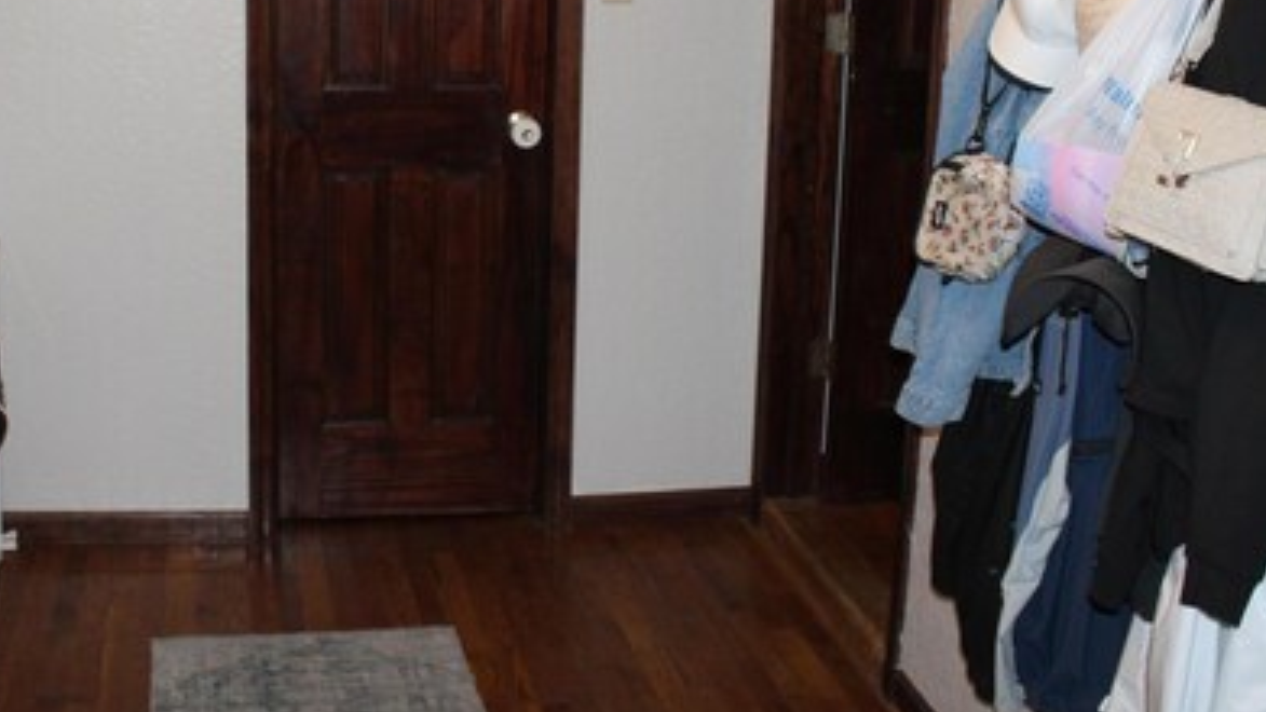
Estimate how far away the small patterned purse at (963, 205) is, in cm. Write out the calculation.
Edges: (973, 143), (973, 283)
Actual size ≈ 19.1 cm
Size in pixels = 283 − 143 = 140 px
Focal length ≈ 1790 px
Depth = focal length × actual size ÷ size in pixels = 1790 × 19.1 ÷ 140 = 244.2 cm
